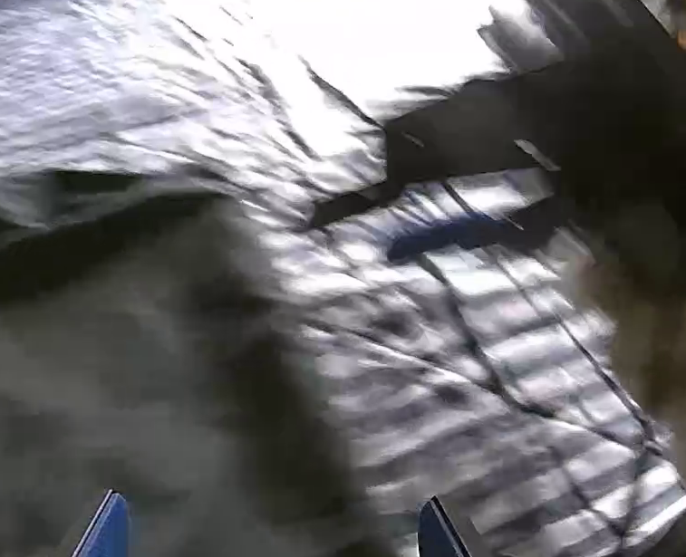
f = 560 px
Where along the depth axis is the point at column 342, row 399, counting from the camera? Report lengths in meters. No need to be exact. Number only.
0.23

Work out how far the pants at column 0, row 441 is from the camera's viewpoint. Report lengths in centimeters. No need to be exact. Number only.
18

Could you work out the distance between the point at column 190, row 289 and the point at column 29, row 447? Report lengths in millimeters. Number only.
100

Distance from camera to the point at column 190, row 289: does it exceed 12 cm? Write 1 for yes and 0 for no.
1

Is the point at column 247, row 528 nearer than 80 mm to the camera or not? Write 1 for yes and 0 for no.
0

